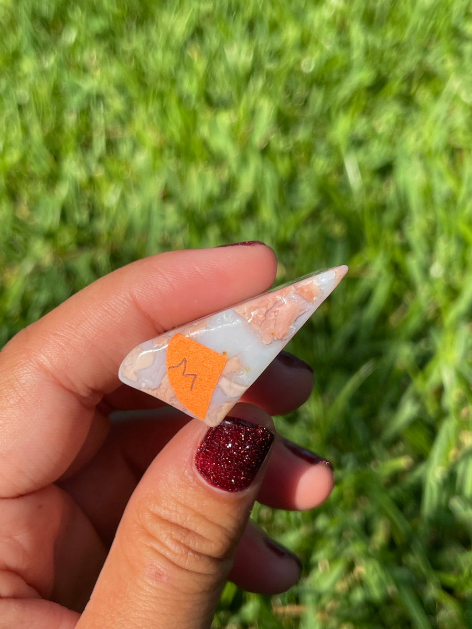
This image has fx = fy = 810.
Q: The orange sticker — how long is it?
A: Roughly 1.5 centimetres
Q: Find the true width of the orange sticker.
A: Roughly 1.0 centimetres
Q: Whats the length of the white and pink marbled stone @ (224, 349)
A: Roughly 4.0 centimetres
